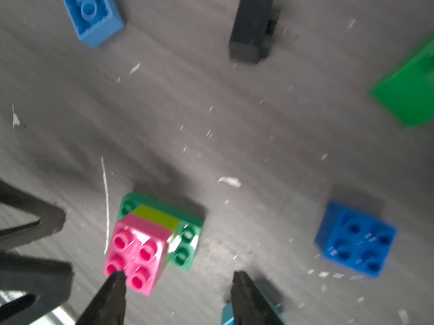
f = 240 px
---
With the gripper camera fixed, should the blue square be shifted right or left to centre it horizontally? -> left
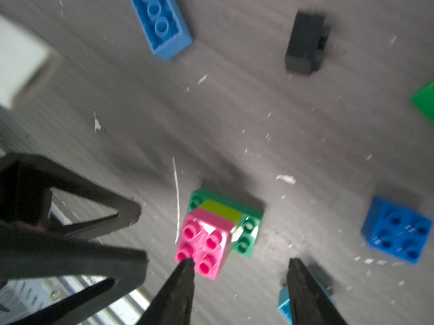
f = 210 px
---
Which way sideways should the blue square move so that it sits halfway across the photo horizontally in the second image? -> left
